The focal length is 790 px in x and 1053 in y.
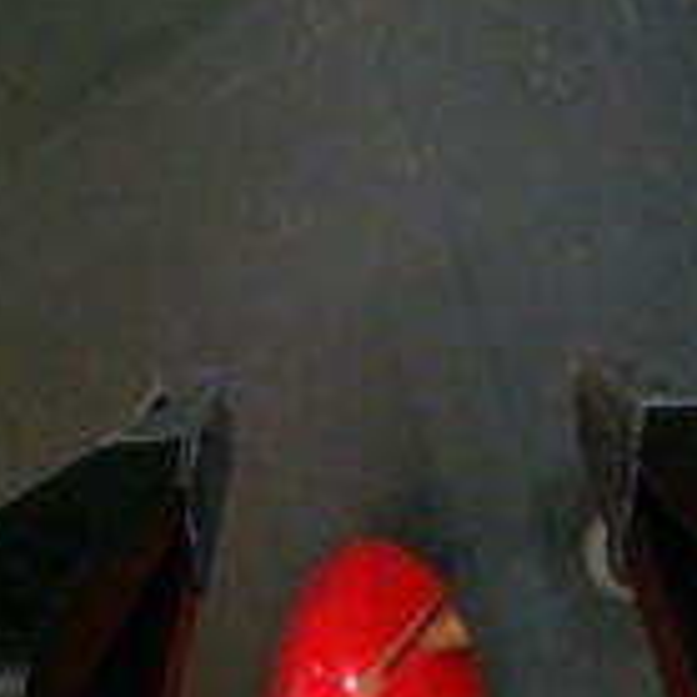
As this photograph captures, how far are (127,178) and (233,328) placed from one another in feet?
0.162

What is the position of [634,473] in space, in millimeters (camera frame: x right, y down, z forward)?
(44, 15, 122)

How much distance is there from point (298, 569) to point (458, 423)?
55 mm

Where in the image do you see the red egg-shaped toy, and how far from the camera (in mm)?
(378, 689), 182 mm

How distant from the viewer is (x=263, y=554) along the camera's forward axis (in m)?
0.229

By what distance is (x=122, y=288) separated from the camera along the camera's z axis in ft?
0.787

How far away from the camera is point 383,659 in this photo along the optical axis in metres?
0.184

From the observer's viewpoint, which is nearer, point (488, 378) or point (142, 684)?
point (142, 684)

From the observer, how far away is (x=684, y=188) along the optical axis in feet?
0.745

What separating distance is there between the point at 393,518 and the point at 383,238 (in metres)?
0.061

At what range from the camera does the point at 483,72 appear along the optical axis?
23.6cm

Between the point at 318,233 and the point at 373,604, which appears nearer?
the point at 373,604

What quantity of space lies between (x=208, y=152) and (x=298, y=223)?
0.108 ft

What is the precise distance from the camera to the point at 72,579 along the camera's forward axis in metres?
0.083

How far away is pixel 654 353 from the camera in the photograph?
22.4 cm

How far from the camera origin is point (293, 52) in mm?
242

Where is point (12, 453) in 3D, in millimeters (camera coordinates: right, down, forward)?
(-100, 24, 238)

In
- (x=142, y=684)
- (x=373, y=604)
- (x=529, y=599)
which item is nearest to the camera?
(x=142, y=684)
